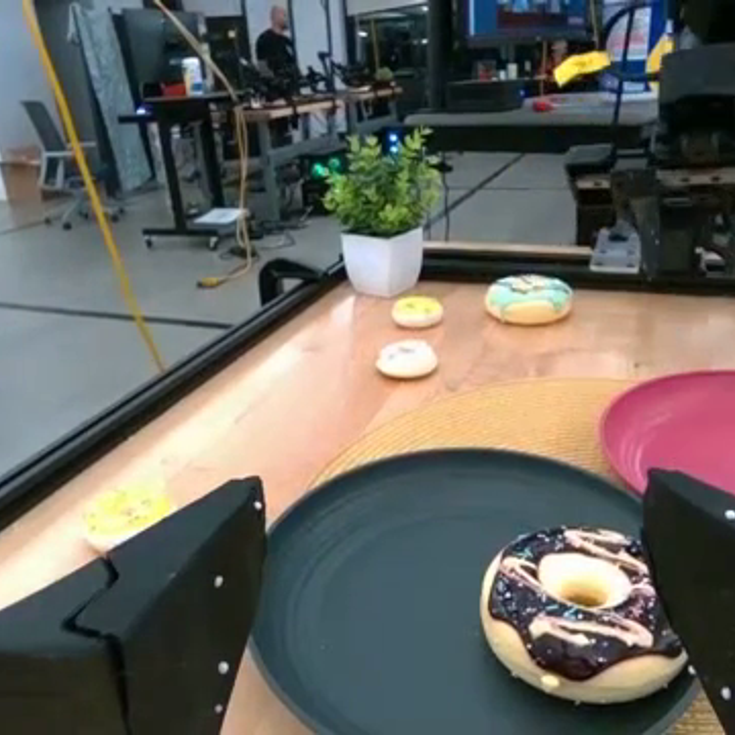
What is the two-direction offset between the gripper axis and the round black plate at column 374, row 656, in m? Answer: left 0.016, then down 0.145
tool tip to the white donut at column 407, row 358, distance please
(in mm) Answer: 433
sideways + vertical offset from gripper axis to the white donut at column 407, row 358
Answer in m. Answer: right 0.005, then down 0.117
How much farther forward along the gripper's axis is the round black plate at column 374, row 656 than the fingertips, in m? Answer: 0.117
